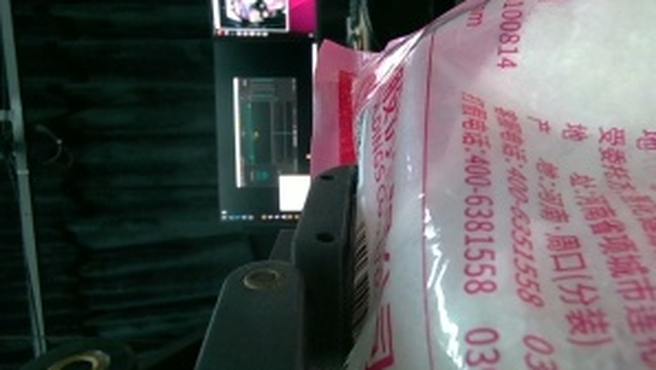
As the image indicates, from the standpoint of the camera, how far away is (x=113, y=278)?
2.601 metres

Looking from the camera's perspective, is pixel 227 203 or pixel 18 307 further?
pixel 18 307

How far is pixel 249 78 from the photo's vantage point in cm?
208.4

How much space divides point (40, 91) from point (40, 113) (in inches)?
4.23

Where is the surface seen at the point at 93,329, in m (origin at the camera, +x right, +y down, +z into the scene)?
(-1.228, 0.767, 2.640)

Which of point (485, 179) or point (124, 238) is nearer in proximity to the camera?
point (485, 179)

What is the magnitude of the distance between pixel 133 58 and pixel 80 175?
64.9cm

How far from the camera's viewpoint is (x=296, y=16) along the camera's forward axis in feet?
6.721

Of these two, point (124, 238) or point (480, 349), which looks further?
point (124, 238)

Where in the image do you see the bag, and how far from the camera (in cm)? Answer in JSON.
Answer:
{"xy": [602, 232], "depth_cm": 7.0}

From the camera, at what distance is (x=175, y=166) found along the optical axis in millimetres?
2497

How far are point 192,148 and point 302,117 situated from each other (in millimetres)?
705

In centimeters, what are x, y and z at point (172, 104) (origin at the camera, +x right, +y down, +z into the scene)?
(-74.9, -39.1, 246.7)

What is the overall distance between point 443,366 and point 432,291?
0.037 feet

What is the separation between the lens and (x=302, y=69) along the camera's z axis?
80.85 inches

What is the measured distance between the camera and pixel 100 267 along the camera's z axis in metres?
2.605

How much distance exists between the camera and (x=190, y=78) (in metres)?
2.439

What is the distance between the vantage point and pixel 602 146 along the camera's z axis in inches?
3.42
